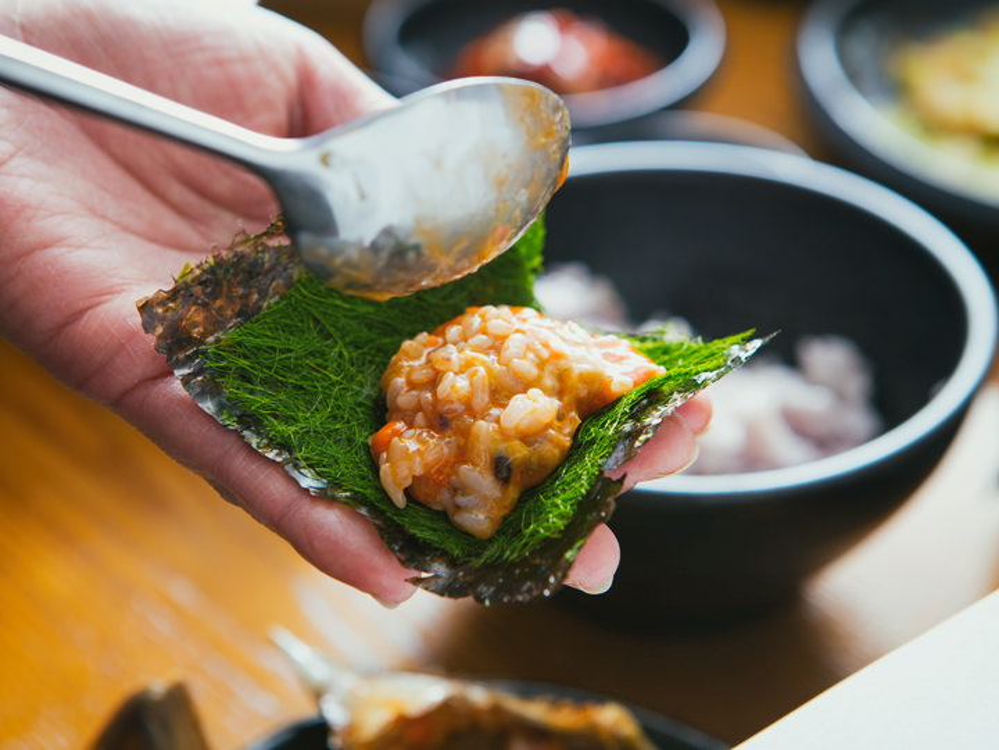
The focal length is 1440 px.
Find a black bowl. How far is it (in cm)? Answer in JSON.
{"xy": [787, 288], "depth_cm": 40.0}
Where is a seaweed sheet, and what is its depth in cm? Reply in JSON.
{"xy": [465, 564], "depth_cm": 26.2}
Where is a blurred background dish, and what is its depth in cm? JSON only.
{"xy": [687, 129], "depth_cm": 48.4}
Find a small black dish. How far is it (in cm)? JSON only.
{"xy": [645, 718], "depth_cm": 29.9}
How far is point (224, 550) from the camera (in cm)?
36.9
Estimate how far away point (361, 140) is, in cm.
24.6
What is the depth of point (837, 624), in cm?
34.6
